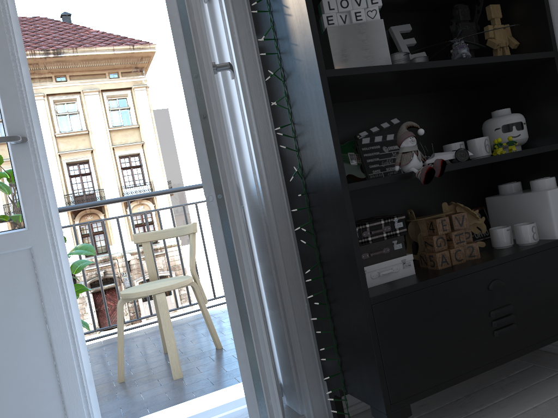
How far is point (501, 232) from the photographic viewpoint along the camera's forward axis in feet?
5.18

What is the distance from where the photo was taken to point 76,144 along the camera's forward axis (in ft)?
73.0

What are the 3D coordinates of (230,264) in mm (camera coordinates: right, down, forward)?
(-109, 117, 1088)

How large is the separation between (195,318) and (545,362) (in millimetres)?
2467

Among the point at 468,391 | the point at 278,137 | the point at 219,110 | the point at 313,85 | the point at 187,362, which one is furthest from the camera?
the point at 187,362

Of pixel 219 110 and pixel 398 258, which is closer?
pixel 219 110

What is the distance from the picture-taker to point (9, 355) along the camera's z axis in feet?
4.56

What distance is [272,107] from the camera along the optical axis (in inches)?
60.5

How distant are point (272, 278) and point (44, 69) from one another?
2363cm

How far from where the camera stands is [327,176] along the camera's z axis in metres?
1.31

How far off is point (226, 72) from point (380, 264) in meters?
0.81

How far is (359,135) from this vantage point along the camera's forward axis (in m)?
1.59

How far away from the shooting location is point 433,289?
134 cm

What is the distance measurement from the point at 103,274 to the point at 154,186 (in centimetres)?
475

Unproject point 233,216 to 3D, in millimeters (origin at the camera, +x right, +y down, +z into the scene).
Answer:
(-103, 9, 1095)

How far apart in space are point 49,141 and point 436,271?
916 inches

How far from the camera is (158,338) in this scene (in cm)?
319

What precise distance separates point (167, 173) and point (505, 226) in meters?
44.0

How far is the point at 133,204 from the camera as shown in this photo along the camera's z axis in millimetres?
23086

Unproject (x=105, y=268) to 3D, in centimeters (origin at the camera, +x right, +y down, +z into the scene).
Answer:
(-799, 255, 2232)

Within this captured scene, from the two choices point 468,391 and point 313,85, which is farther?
point 468,391

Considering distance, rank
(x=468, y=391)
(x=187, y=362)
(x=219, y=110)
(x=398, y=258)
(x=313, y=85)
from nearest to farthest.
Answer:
(x=219, y=110) → (x=313, y=85) → (x=398, y=258) → (x=468, y=391) → (x=187, y=362)

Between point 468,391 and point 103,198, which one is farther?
point 103,198
